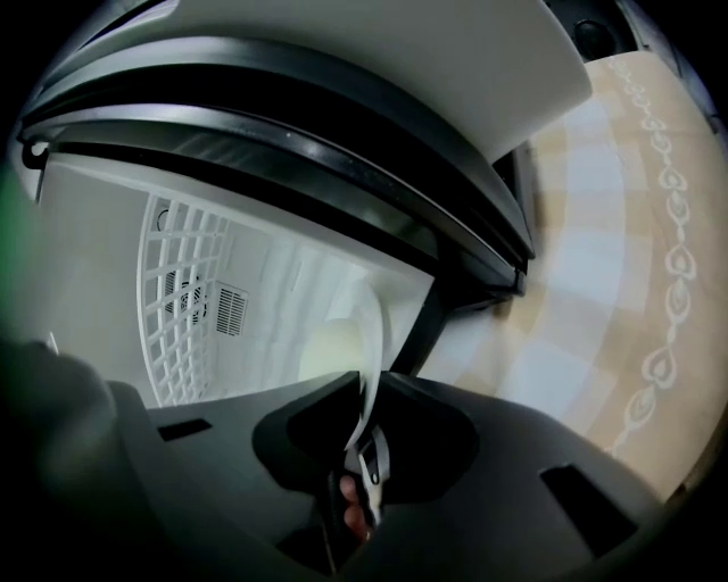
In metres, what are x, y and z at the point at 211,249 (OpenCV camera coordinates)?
(-0.212, -0.052, 0.185)

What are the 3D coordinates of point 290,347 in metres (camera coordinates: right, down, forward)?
(-0.147, 0.117, 0.312)

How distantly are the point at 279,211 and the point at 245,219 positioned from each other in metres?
0.02

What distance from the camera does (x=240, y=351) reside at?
287mm

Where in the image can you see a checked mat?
(613, 263)

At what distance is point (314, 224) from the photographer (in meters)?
0.08

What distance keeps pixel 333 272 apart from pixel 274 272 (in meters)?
0.10

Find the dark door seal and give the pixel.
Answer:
(341, 159)

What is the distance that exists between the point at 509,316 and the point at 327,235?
121mm

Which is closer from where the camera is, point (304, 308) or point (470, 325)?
point (470, 325)

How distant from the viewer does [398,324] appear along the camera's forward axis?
0.12m

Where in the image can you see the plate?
(367, 341)

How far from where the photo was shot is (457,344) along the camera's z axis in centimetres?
12.1

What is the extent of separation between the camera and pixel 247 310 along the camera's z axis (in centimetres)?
27.5

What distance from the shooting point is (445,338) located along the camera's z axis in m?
0.13

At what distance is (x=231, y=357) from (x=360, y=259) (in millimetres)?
366

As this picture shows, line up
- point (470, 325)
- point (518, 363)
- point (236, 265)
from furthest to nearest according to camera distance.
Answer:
point (236, 265), point (470, 325), point (518, 363)

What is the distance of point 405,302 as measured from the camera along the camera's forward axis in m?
0.12

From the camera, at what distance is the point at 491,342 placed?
97 mm

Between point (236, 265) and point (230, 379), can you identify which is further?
point (230, 379)
